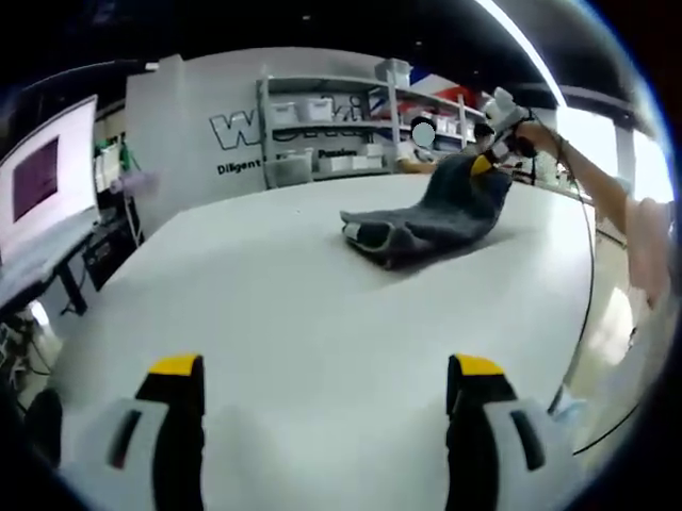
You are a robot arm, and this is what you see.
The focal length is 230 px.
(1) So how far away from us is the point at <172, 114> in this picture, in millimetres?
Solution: 1615
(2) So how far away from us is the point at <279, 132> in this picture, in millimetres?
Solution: 2361
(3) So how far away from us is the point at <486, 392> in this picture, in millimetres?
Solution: 60
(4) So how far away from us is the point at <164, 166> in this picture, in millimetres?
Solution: 1808
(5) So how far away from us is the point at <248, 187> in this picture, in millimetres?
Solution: 2448
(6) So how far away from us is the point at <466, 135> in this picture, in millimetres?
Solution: 2907
